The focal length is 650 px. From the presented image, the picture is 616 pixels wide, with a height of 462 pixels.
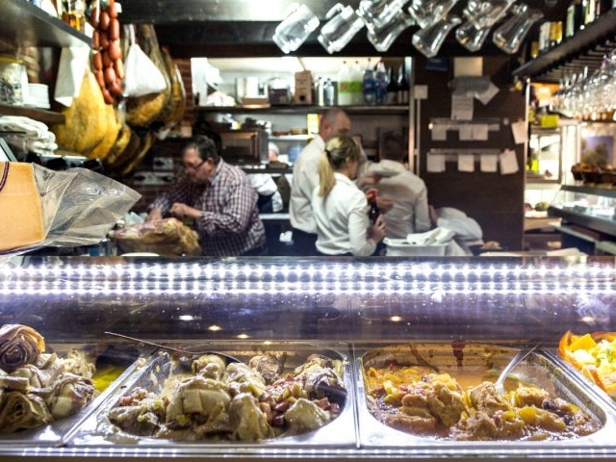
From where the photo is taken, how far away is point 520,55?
6.20 metres

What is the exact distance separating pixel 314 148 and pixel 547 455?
413 cm

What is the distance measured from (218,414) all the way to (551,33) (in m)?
3.97

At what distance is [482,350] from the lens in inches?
72.1

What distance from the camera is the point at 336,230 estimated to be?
4462 mm

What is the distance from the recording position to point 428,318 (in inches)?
74.0

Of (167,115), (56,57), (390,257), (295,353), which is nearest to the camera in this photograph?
(295,353)

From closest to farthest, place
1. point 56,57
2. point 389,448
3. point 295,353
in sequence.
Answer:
point 389,448 < point 295,353 < point 56,57

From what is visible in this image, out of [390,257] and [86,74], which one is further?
[86,74]

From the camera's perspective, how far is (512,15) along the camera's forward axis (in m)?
4.34

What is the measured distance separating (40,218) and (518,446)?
106cm

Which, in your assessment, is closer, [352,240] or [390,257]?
[390,257]

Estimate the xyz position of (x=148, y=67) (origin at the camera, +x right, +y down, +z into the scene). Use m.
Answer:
(-1.20, -1.23, 4.94)

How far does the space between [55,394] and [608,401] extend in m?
1.27

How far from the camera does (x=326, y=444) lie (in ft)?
4.21

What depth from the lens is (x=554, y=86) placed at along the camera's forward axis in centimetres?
851

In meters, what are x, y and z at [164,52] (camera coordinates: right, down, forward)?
(-1.25, -1.55, 5.66)

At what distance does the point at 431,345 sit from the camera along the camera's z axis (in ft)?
6.04

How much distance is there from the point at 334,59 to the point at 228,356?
591 cm

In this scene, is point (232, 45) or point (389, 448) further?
point (232, 45)

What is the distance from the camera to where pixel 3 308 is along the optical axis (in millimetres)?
1935

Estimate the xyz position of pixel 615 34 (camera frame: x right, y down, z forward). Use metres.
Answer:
(1.81, -1.16, 3.79)

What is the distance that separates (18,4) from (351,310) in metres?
2.12
